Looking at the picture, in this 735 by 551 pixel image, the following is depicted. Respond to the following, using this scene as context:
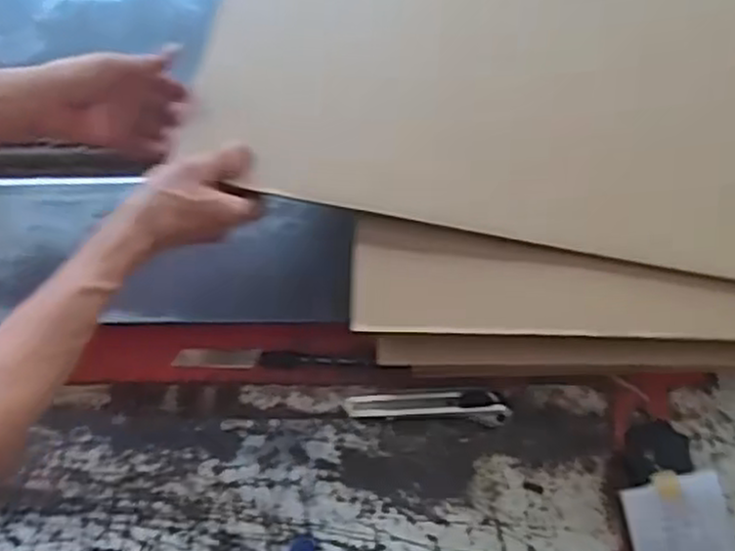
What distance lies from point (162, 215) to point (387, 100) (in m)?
0.223

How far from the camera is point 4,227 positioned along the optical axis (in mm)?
696

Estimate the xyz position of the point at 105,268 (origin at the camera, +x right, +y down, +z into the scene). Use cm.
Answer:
(-17.3, -0.5, 50.0)

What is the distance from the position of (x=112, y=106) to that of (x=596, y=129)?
1.242 feet

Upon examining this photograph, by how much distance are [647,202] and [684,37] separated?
4.88 inches

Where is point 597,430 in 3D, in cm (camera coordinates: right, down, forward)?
(19.6, 13.2, 62.9)

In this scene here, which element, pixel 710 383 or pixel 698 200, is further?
pixel 710 383

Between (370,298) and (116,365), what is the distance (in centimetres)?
21.7

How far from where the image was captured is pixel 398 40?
633mm

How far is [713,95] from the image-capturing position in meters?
0.541

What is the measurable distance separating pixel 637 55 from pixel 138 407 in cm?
49.9

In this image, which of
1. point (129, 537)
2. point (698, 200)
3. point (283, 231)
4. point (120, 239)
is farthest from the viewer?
point (283, 231)

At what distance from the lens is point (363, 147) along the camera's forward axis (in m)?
0.632

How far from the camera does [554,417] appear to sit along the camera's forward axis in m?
0.634

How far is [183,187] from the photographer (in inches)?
20.78

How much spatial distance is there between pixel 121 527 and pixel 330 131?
36.9cm

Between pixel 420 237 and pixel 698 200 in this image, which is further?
pixel 420 237

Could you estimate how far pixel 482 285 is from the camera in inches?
24.83

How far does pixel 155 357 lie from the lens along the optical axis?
2.088 feet

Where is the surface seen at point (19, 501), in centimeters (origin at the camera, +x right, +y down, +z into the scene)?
(-28.6, 18.6, 62.0)

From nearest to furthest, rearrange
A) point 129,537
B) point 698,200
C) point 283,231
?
point 698,200 < point 129,537 < point 283,231

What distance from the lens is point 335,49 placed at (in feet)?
2.062

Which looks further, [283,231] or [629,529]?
[283,231]
